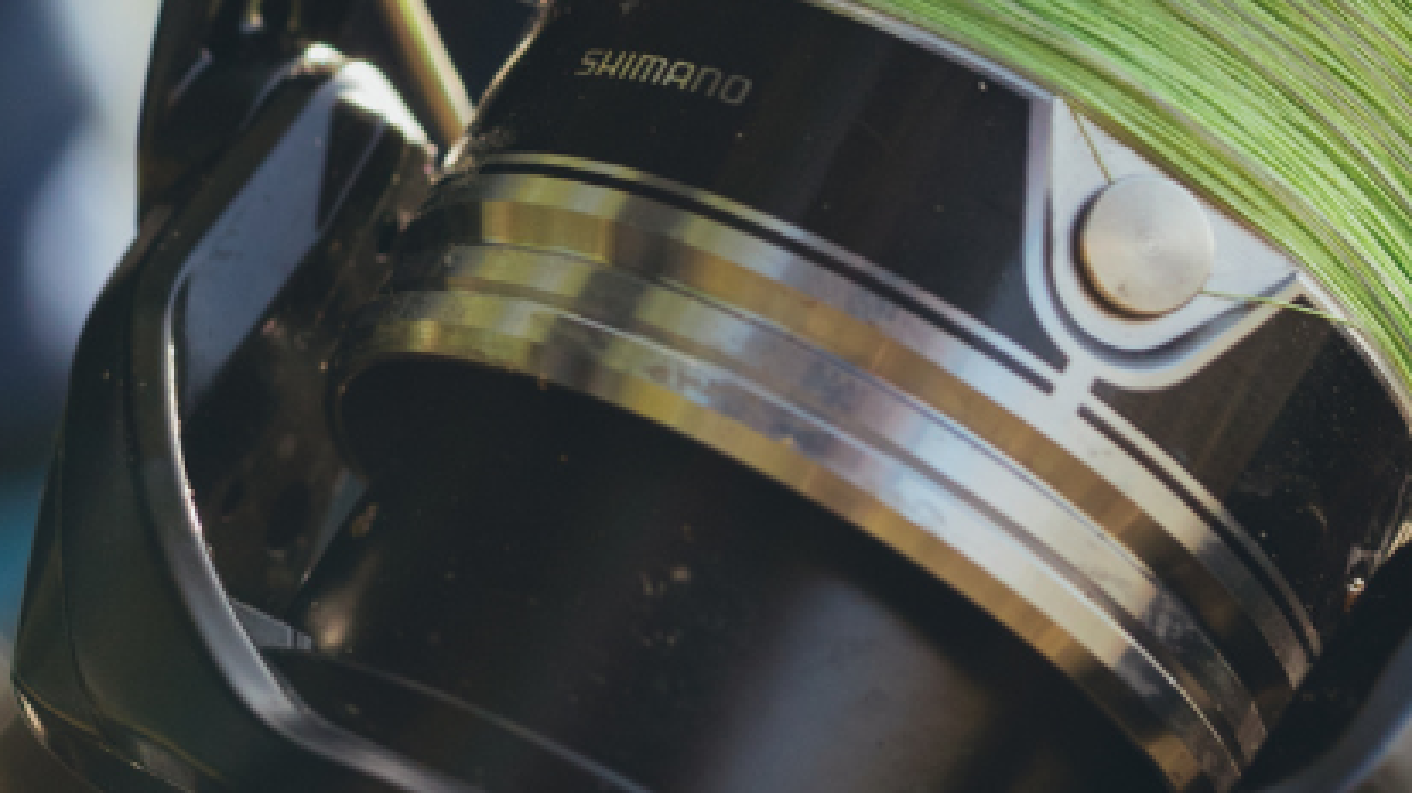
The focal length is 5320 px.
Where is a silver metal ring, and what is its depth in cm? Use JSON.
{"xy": [873, 435], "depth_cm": 27.0}
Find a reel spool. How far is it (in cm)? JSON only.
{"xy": [948, 268], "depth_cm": 27.1}
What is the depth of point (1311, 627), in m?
0.282
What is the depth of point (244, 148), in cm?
28.9
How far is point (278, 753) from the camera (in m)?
0.266
